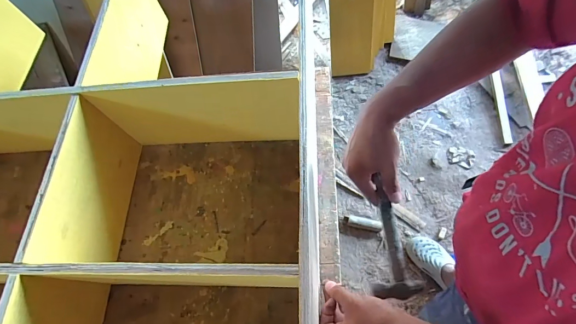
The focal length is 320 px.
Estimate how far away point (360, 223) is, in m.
1.361
